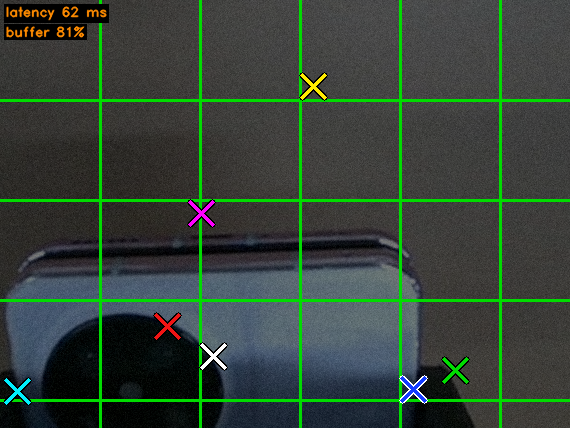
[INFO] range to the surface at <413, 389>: 14 cm
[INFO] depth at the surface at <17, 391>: 14 cm
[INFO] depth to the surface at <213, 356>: 14 cm
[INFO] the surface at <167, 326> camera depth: 13 cm
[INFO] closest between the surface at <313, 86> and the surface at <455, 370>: the surface at <313, 86>
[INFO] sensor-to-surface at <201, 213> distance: 26 cm
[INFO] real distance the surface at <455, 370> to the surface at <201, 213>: 12 cm
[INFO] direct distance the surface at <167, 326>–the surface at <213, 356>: 1 cm
